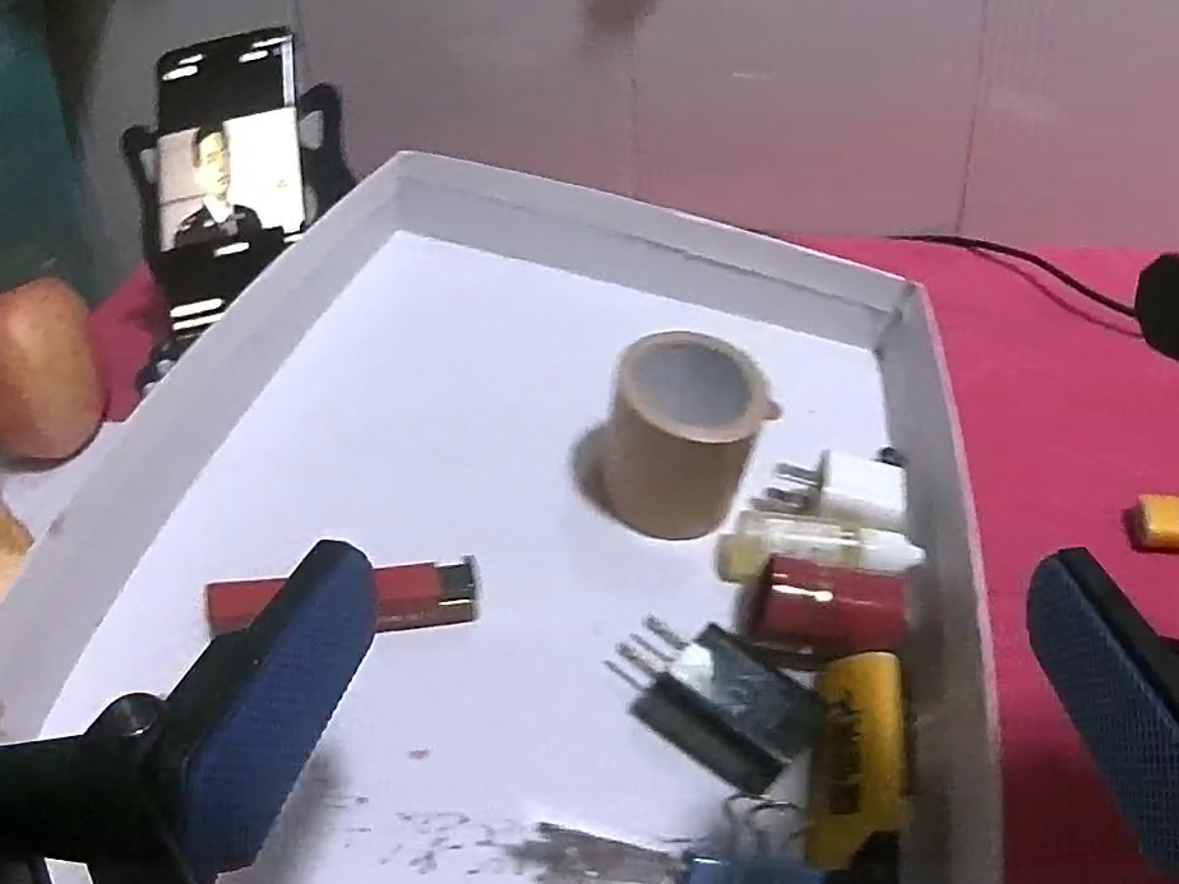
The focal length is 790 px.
Question: Always grabbing the leftmost remaining item in view, which of the brown tape roll or the red lighter gets picked second?
[1] the red lighter [2] the brown tape roll
Answer: 2

Question: After turning this image a quarter turn counterclockwise, is the brown tape roll below or above the red lighter?
[1] below [2] above
Answer: 2

Question: If you index the photo as a matrix with rows counted from the top, does the brown tape roll sit in an earlier row than the red lighter?
[1] yes [2] no
Answer: 1

Question: With pixel rows counted downward from the top edge, which has the smaller row number, the brown tape roll or the red lighter?
[1] the red lighter [2] the brown tape roll
Answer: 2

